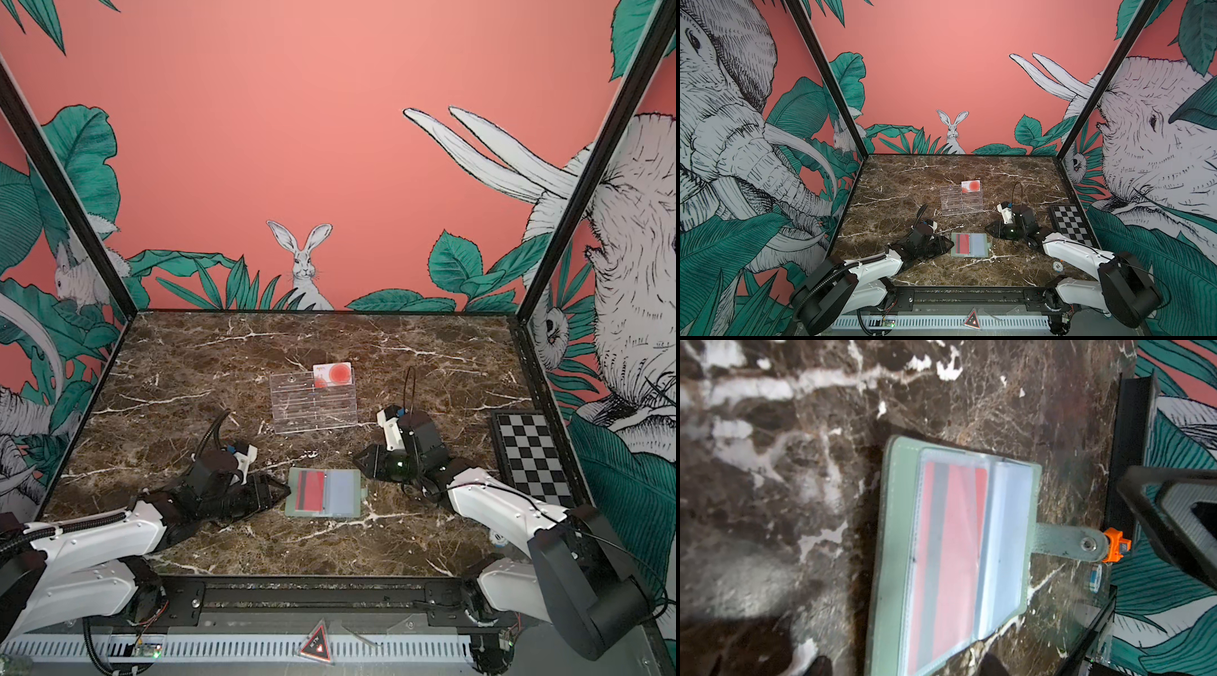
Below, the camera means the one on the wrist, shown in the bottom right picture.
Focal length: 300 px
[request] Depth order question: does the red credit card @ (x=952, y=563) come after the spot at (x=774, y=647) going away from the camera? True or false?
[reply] true
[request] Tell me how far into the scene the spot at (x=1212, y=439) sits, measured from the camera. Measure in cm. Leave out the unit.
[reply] 60.5
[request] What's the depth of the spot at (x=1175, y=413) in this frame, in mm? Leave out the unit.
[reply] 630
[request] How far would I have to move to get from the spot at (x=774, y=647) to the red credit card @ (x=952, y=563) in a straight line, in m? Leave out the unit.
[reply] 0.084
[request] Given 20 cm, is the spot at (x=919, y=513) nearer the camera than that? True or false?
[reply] true
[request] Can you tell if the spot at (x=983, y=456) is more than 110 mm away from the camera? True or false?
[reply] true
